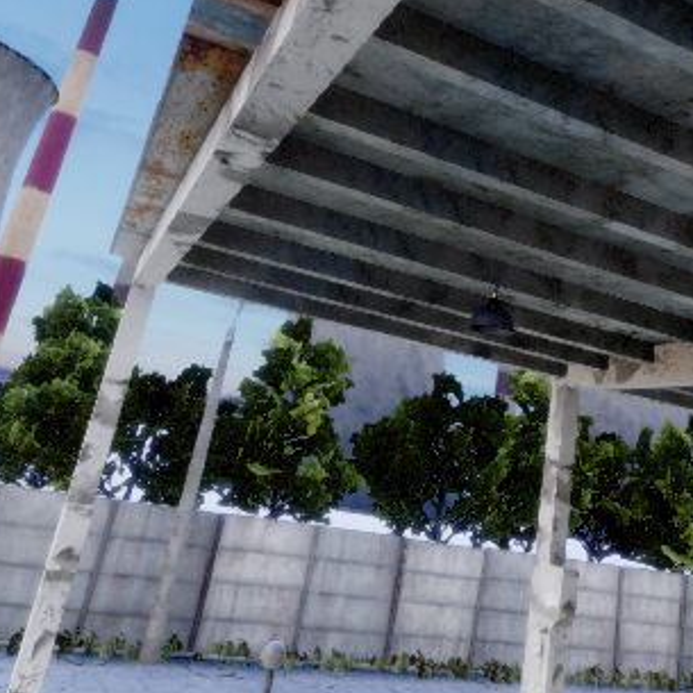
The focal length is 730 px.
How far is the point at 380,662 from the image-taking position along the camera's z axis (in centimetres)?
2440

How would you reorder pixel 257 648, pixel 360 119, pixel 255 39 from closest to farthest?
pixel 255 39 → pixel 360 119 → pixel 257 648

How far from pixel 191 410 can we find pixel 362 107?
68.1ft

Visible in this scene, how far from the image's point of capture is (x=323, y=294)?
9.73m

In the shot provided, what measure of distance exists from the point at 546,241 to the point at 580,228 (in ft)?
1.25

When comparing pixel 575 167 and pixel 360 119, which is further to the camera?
pixel 575 167

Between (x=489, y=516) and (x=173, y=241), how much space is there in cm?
2715

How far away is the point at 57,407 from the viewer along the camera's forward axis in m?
25.5

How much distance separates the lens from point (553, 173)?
5672 millimetres

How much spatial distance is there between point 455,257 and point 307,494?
2070 cm

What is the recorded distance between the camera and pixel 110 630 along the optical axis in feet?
73.4

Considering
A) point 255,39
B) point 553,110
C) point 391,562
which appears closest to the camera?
point 255,39

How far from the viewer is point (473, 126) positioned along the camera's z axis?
208 inches

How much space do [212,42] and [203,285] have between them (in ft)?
21.1

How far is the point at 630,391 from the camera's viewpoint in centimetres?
1263

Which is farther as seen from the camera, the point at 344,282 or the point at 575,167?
the point at 344,282

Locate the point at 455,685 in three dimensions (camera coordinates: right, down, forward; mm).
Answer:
(3481, 9923, 24160)

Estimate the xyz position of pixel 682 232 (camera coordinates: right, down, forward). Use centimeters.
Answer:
(300, -101, 611)

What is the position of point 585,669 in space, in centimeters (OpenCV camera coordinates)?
(855, 1100, 2739)

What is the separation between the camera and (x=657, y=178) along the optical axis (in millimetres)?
5571

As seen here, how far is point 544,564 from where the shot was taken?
1194 cm

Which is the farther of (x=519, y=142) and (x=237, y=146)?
(x=519, y=142)

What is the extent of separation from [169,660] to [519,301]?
17.1 m
